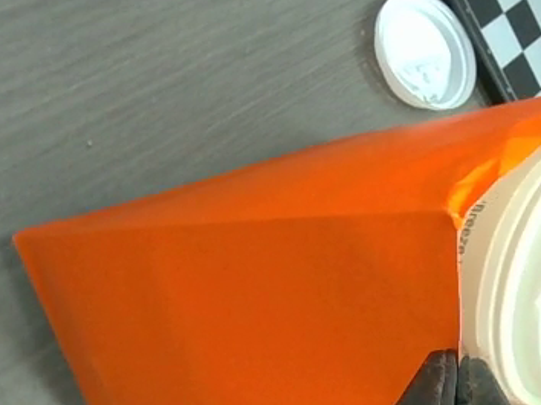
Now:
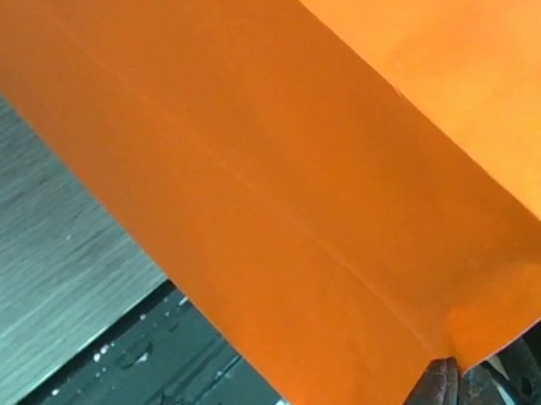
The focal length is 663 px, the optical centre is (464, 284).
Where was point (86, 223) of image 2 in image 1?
out of view
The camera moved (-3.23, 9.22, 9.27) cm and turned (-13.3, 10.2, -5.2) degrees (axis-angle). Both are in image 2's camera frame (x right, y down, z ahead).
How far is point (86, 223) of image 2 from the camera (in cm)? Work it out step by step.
Same point in image 1: out of view, so can't triangulate
Depth ≈ 31.0 cm
